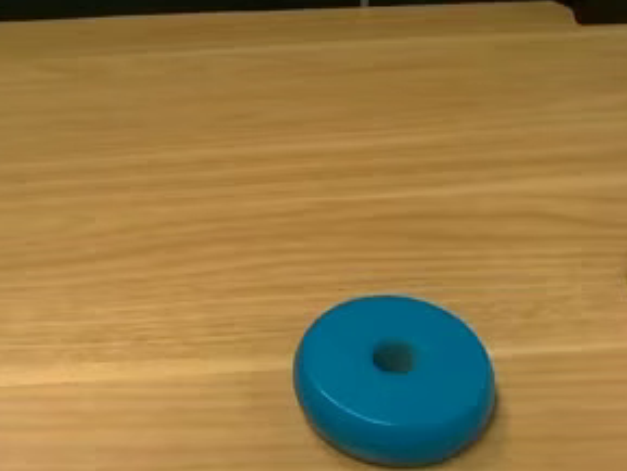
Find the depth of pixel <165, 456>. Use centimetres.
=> 28 cm
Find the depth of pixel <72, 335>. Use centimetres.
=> 32 cm
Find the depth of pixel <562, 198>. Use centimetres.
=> 41 cm
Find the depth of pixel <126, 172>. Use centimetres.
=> 42 cm
